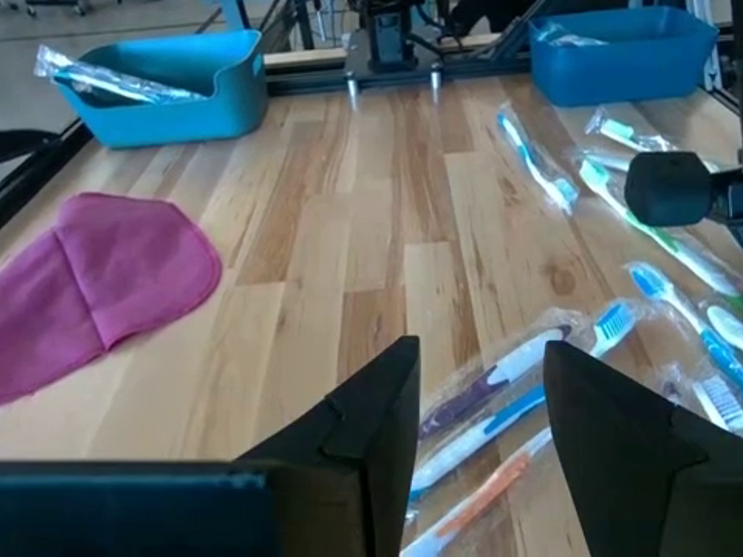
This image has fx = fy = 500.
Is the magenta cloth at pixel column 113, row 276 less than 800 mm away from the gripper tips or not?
yes
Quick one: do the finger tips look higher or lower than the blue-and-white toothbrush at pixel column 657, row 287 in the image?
The finger tips are lower in the image.
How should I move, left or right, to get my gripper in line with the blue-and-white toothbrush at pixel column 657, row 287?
Right, I think.
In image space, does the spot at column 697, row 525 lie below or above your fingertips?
The spot at column 697, row 525 appears below the fingertips in the picture.
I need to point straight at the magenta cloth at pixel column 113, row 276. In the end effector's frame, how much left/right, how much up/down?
In the end effector's frame, pointing the fingers straight at the magenta cloth at pixel column 113, row 276 calls for a shift of 255 mm left and 68 mm down.
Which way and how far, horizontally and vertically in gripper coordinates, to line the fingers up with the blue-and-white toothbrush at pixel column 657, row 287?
Move the gripper 131 mm right and 58 mm down.
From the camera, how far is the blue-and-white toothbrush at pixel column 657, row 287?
Roughly 324 mm from the viewpoint.
